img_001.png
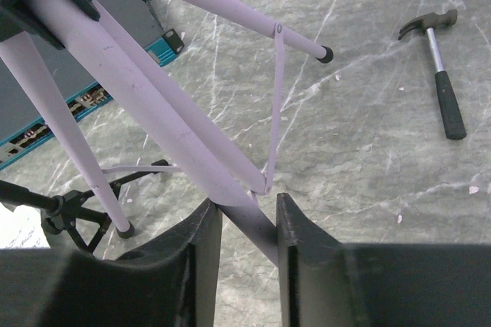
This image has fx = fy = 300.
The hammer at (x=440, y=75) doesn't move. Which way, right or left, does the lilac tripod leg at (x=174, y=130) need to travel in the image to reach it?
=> right
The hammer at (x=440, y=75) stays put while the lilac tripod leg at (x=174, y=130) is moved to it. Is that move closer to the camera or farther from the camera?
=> farther
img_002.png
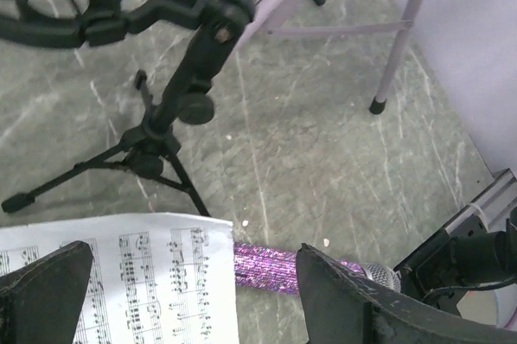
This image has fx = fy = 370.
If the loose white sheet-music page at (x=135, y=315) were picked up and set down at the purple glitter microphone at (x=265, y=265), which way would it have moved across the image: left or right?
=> right
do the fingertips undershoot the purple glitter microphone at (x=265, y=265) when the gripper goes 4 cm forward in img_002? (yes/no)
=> yes
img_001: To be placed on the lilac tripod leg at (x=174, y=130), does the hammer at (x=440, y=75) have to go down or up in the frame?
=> down
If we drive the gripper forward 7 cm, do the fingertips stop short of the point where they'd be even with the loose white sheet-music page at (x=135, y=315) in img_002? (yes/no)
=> no
